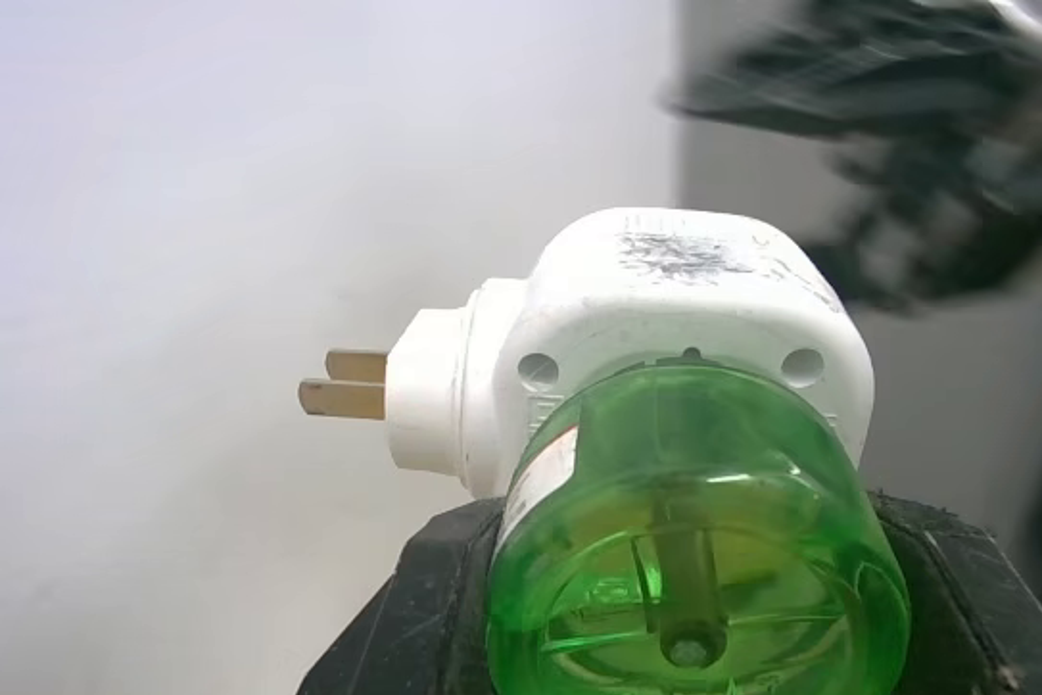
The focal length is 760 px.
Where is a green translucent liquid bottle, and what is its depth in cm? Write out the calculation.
Pixel: (697, 628)
Opposite edges: (492, 575), (900, 575)
Size in the image = 900 − 492 = 408 px
True size ≈ 3.7 cm
Distance from the camera = focal length × true size ÷ size in the image = 760 × 3.7 ÷ 408 = 6.9 cm
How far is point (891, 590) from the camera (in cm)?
6.9
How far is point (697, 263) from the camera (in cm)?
9.4
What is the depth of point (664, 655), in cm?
7.3
